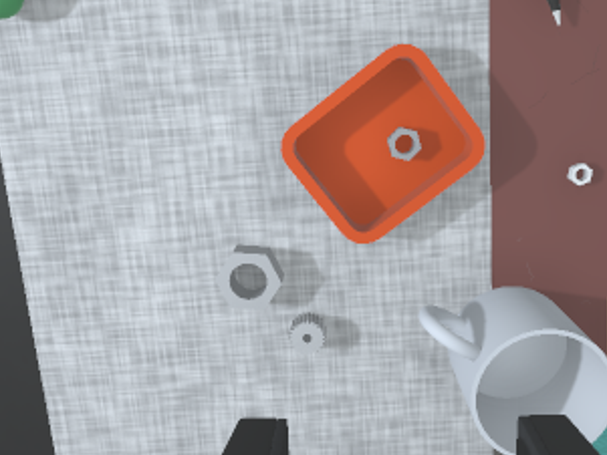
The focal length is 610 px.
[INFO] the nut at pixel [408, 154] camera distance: 387 mm
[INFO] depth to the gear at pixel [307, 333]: 413 mm
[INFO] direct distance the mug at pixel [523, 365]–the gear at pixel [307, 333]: 156 mm
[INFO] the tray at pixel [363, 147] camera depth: 398 mm
